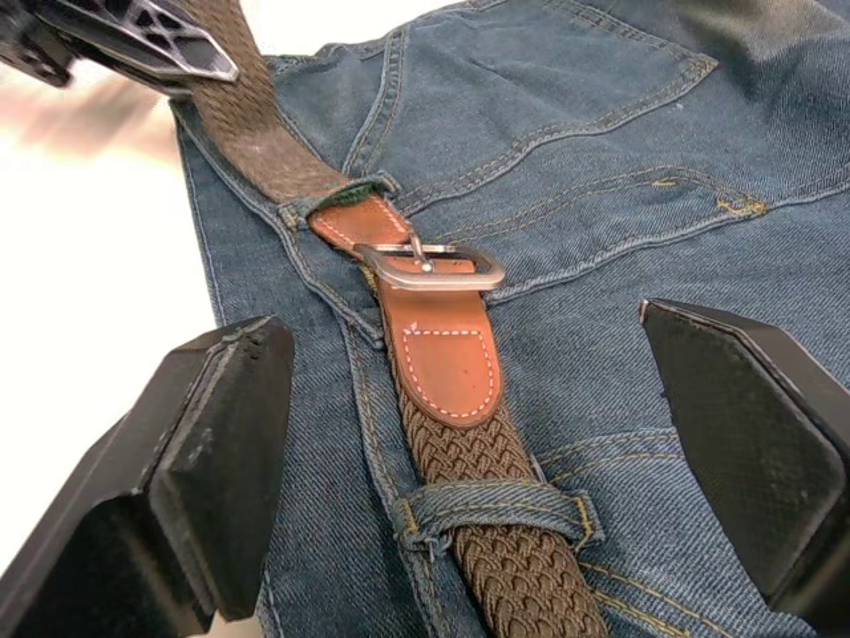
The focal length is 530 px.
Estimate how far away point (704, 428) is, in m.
0.082
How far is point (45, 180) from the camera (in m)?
0.242
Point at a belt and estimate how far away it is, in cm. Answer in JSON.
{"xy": [526, 584], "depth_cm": 11.5}
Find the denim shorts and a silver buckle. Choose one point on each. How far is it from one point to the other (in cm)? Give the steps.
Denim shorts: pixel (639, 149), depth ≈ 23.9 cm
Silver buckle: pixel (488, 275), depth ≈ 16.6 cm
Gap across the image ≈ 9.8 cm
Depth gap = 23.9 − 16.6 = 7.3 cm
Total distance = √(gap across the image² + depth gap²) = √(9.8² + 7.3²) = 12.2 cm
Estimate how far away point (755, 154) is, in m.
0.233
